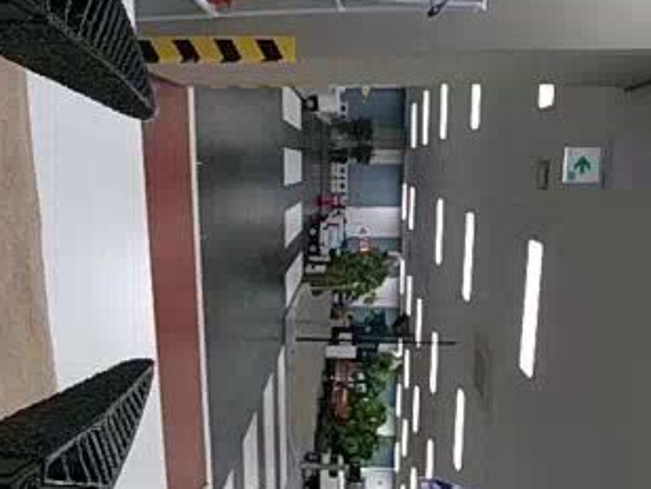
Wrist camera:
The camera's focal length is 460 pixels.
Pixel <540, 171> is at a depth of 3.93 m.
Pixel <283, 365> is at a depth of 6.59 m.
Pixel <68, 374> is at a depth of 0.49 m.
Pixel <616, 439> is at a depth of 2.77 m.
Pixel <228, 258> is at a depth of 3.99 m.
